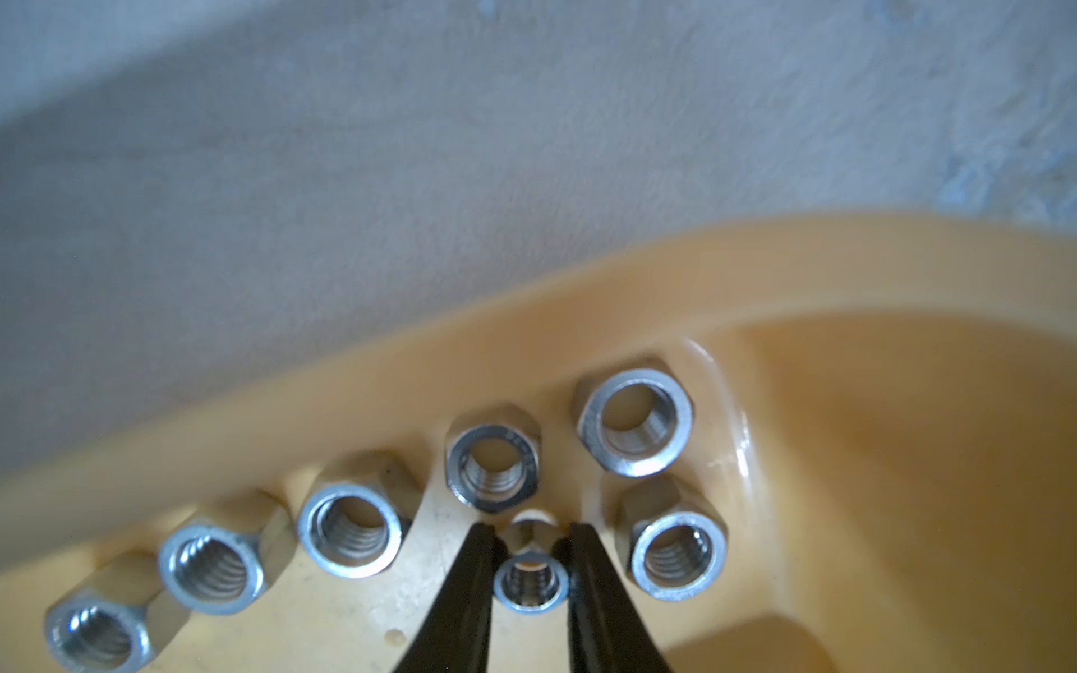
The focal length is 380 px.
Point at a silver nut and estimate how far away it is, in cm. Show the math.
Position in the image: (226, 554)
Opposite edges: (193, 515), (267, 589)
Apparent size = sqrt((267 - 193)^2 + (589 - 515)^2) = 105 px
True size: about 2.4 cm
Depth = focal length * true size / apparent size = 380 * 2.4 / 105 = 8.7 cm
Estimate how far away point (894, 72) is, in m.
0.082
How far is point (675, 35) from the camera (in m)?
0.080
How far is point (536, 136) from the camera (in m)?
0.083
